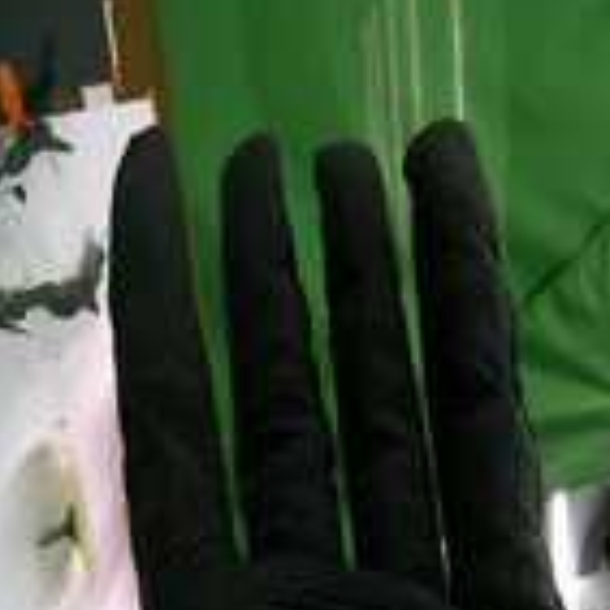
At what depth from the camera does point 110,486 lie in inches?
12.10

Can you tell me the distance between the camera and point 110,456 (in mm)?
312

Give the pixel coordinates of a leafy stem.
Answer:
(10, 309)

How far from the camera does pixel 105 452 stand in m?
0.31

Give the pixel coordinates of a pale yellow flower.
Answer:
(75, 521)

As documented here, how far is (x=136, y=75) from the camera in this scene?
43.7 cm

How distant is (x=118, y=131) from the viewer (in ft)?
1.26
